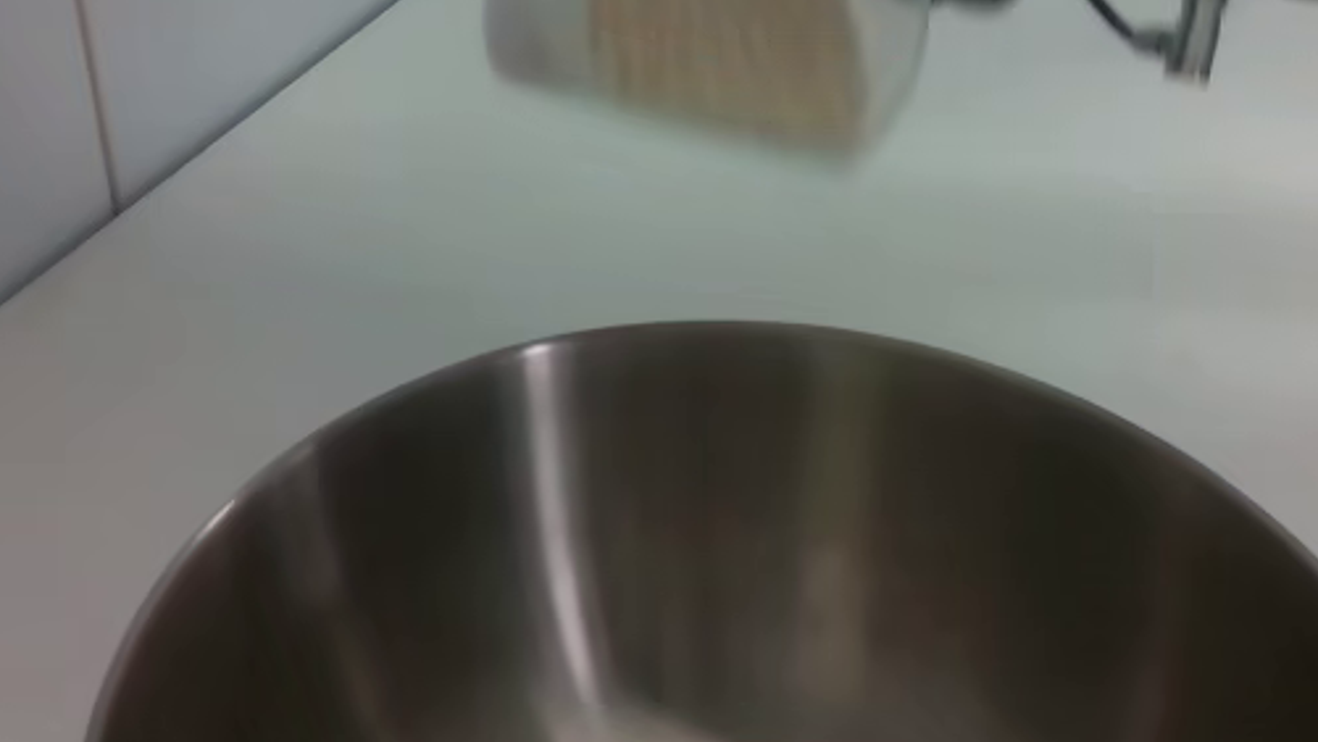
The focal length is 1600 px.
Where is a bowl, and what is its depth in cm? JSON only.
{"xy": [637, 556], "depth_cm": 36.6}
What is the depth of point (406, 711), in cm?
34.4
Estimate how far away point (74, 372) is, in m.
0.512
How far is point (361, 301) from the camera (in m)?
0.542
